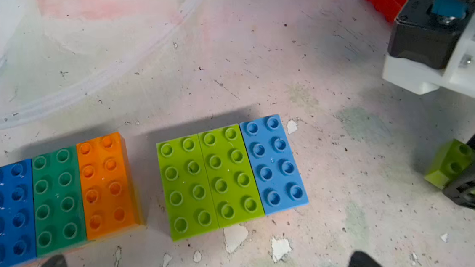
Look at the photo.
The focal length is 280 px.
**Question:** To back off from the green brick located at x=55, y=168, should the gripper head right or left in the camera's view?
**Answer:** right

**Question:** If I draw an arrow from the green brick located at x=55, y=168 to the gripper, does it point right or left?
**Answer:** right

